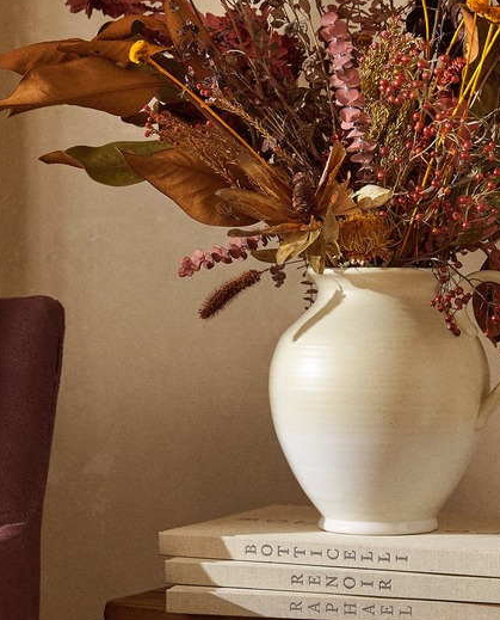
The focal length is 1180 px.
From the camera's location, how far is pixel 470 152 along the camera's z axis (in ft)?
3.69

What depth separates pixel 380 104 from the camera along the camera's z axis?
1115mm

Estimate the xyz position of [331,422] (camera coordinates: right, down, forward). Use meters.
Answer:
(0.08, 0.11, 1.14)

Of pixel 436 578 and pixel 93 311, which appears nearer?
pixel 436 578

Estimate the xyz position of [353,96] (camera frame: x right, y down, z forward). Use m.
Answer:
(0.10, -0.20, 1.12)

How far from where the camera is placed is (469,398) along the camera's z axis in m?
1.15

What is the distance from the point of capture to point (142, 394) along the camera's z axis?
5.71 ft

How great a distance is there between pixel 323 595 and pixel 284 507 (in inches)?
12.4

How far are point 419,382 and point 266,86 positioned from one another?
0.34 meters

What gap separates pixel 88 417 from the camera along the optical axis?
5.86 feet

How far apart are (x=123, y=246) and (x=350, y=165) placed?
63 centimetres

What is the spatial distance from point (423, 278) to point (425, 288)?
0.03ft

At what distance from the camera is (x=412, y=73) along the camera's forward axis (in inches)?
43.8

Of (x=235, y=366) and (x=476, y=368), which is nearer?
(x=476, y=368)

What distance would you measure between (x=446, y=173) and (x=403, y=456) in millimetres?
270

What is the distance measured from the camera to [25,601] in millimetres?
1134

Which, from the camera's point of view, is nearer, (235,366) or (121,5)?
(121,5)

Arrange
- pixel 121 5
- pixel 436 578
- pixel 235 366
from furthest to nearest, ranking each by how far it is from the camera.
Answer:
pixel 235 366, pixel 121 5, pixel 436 578

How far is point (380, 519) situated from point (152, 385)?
0.65 meters

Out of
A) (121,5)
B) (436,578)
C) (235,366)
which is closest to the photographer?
(436,578)

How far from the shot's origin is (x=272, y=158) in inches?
47.3

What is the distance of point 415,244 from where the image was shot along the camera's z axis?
118cm

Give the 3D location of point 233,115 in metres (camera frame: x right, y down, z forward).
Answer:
(-0.02, -0.20, 1.25)
